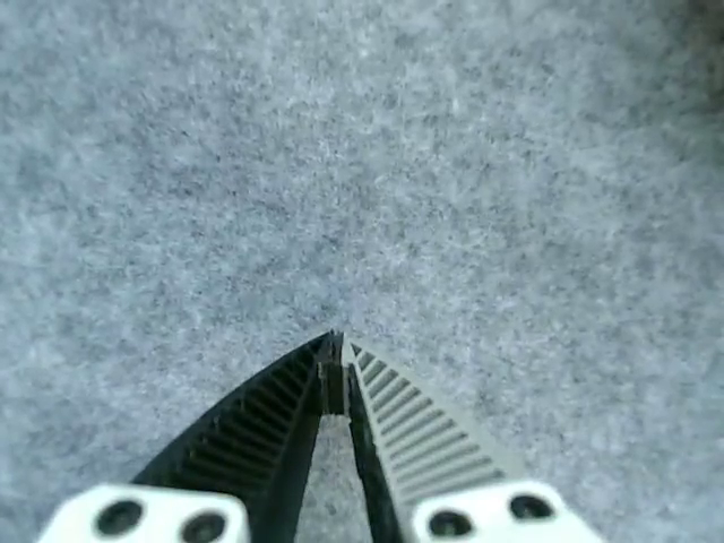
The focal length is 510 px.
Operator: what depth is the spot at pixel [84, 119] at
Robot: About 113 millimeters.
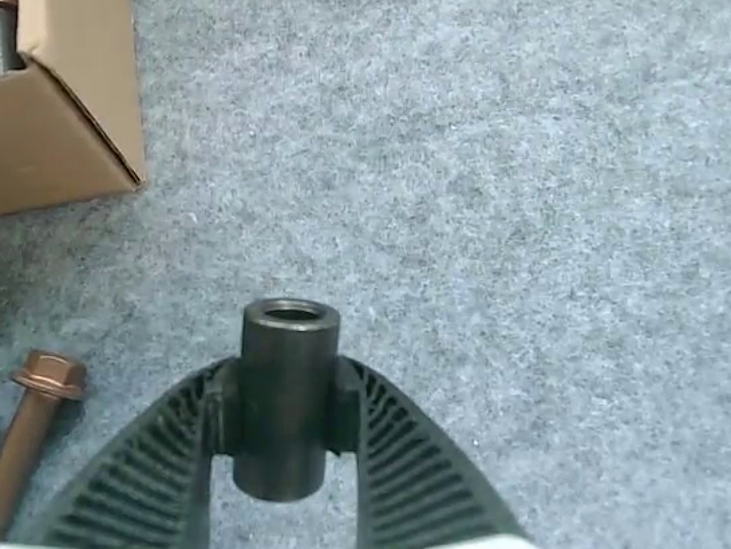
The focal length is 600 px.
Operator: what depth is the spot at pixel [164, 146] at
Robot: About 195 millimeters.
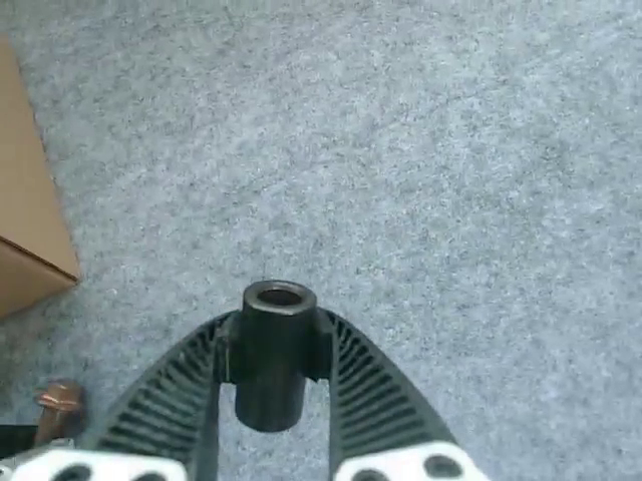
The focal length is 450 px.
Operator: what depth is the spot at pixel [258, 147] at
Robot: About 241 millimeters.
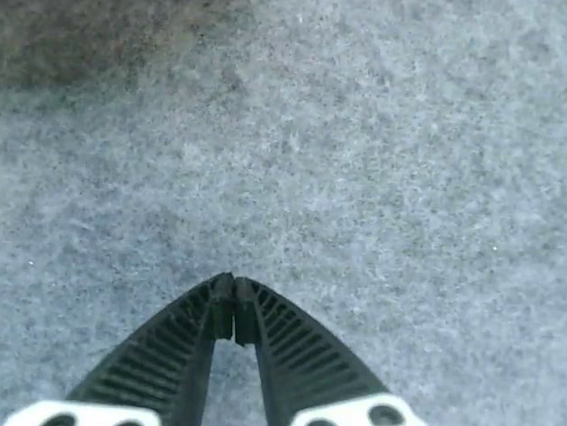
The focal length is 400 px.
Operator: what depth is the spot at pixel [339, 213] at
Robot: About 140 millimeters.
